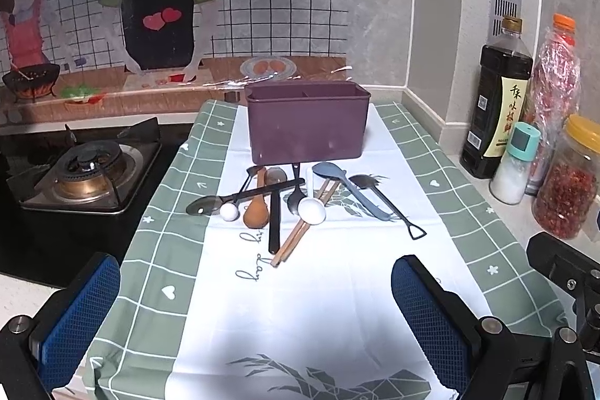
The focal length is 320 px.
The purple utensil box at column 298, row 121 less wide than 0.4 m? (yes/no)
yes
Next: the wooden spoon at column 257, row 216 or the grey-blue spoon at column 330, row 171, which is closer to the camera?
the wooden spoon
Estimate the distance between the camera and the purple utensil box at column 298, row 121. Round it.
0.47 m
